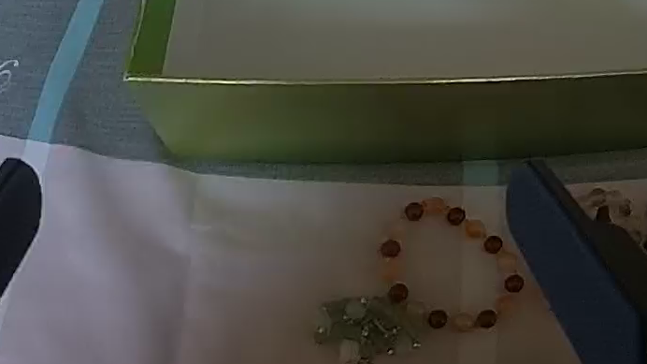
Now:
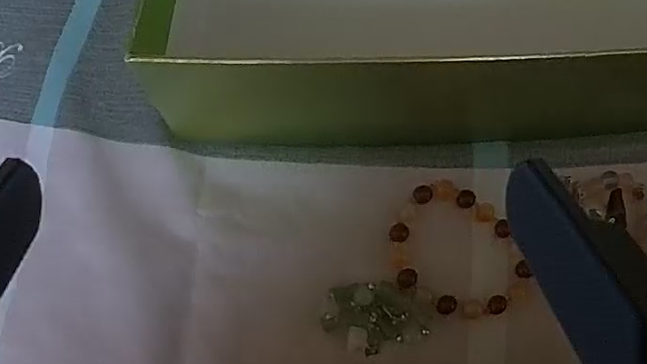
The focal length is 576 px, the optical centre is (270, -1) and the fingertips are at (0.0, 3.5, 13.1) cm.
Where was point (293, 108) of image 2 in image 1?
[286, 125]
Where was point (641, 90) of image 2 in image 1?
[630, 107]
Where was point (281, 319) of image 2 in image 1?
[275, 332]
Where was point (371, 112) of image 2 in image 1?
[364, 130]
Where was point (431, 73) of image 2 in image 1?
[423, 93]
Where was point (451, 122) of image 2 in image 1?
[442, 139]
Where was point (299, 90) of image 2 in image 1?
[293, 108]
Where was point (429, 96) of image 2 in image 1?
[421, 115]
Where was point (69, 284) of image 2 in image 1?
[64, 296]
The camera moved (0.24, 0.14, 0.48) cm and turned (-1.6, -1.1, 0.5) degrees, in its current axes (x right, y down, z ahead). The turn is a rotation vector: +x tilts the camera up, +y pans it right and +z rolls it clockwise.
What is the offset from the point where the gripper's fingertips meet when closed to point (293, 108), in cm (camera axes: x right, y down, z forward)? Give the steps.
In image 1: (286, 125)
Lens distortion: small
With the camera's turn undone = (286, 125) rotated by (1.6, 1.1, -0.5) degrees = (298, 108)
Disparity in x = 298 - 293 = 5 px, too small to triangulate
Depth ≈ 21.5 cm
Right of the camera = (x - centre x) × depth / focal length = (293 - 270) × 21.5 / 576 = 0.9 cm
Down from the camera = (y - centre y) × depth / focal length = (108 - (-1)) × 21.5 / 576 = 4.1 cm
From the fingertips = (right, down, depth) - fingertips = (0.9, 4.1, 21.5) - (0.0, 3.5, 13.1) = (0.9, 0.6, 8.4) cm
Is that point where the fingertips would close? no
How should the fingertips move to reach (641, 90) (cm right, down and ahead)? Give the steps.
In image 1: (630, 107)
Lens distortion: too large to triangulate
Depth ≈ 19.0 cm
Right of the camera ≈ 14.6 cm
Down from the camera ≈ 3.5 cm
From the fingertips = (right, down, depth) - fingertips = (14.6, 3.5, 19.0) - (0.0, 3.5, 13.1) = (14.6, 0.0, 5.9) cm
Is that point where the fingertips would close? no
